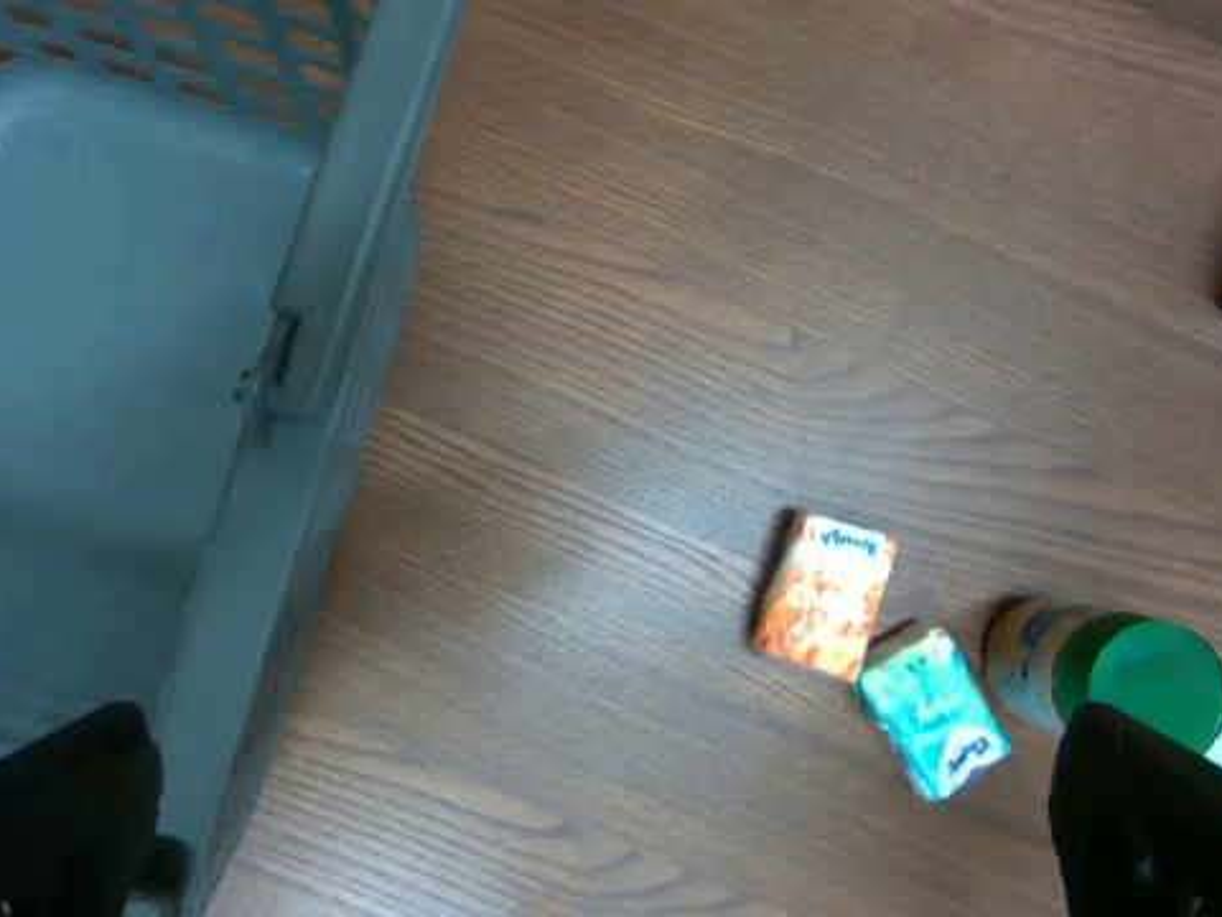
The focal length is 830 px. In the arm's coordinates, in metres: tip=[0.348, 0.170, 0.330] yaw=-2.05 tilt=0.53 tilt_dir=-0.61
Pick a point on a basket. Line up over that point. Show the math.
Basket: pixel (85, 202)
Spot straight below the gripper: (515, 567)
Gap right in the picture ≈ -0.211 m
Gap up in the picture ≈ 0.176 m
Picture right, in the arm's axes = (cos(yaw), sin(yaw)) = (cos(-2.05), sin(-2.05)) = (-0.461, -0.887)
Picture up, in the arm's axes = (-sin(yaw), cos(yaw)) = (0.887, -0.461)
Move = gap right × picture right + gap up × picture up = -0.211 × (-0.461, -0.887) + 0.176 × (0.887, -0.461) = (0.253, 0.106) m
Goal = tip + move = (0.348, 0.170) + (0.253, 0.106) = (0.601, 0.276) m
Distance to move = √(0.253² + 0.106²) = 0.274 m
Already lined up (within 0.02 m)? 0.274 ≥ 0.02, so no
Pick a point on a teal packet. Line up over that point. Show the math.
Teal packet: pixel (922, 696)
Spot straight below the gripper: (515, 567)
Gap right in the picture ≈ 0.203 m
Gap up in the picture ≈ -0.061 m
Picture right, in the arm's axes = (cos(yaw), sin(yaw)) = (cos(-2.05), sin(-2.05)) = (-0.461, -0.887)
Picture up, in the arm's axes = (-sin(yaw), cos(yaw)) = (0.887, -0.461)
Move = gap right × picture right + gap up × picture up = 0.203 × (-0.461, -0.887) + (-0.061) × (0.887, -0.461) = (-0.148, -0.152) m
Goal = tip + move = (0.348, 0.170) + (-0.148, -0.152) = (0.200, 0.018) m
Distance to move = √((-0.148)² + (-0.152)²) = 0.212 m
Already lined up (within 0.02 m)? 0.212 ≥ 0.02, so no
